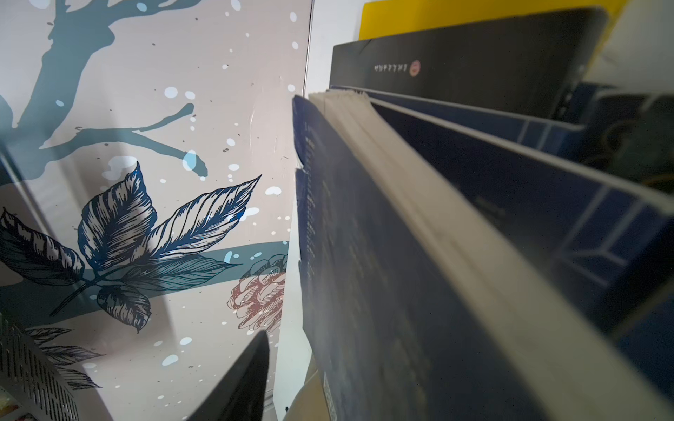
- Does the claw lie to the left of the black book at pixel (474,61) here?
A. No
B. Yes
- B
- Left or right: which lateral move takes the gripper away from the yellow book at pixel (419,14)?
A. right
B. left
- B
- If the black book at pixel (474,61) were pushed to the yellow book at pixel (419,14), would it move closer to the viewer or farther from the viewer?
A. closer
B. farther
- B
